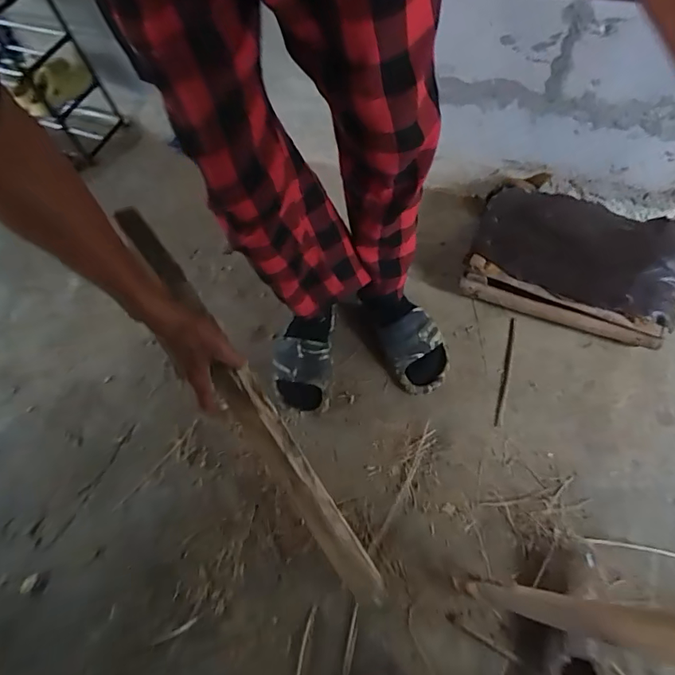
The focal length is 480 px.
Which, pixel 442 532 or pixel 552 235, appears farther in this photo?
pixel 552 235

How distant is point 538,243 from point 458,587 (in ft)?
2.199

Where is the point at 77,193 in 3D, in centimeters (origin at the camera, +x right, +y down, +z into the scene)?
(-25.6, -14.3, 47.3)

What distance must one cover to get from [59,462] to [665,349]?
1.240 meters

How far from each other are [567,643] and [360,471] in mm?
410

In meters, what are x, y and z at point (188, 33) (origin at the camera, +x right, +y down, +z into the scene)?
(-0.153, -0.312, 0.493)

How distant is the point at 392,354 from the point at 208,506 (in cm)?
45.4

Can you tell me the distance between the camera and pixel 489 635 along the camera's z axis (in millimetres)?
758

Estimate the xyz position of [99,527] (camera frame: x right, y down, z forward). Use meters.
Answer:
(-0.450, 0.358, 0.905)

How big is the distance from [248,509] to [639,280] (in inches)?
33.64

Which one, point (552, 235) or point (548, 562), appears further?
point (552, 235)

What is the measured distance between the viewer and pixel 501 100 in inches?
41.23

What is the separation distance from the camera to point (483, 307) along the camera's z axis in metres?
1.054

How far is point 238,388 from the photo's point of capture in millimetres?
655

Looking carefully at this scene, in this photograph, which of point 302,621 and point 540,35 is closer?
point 302,621

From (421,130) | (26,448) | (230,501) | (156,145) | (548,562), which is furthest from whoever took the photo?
(156,145)

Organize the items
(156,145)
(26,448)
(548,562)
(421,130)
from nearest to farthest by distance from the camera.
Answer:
(421,130) < (548,562) < (26,448) < (156,145)

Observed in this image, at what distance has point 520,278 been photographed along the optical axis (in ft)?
3.185

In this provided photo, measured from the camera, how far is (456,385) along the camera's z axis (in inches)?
38.27

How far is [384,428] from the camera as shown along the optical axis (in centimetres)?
94.0

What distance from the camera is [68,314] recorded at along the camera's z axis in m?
1.143

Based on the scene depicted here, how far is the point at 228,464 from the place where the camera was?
93.1 centimetres

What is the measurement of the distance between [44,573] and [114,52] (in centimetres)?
136.6
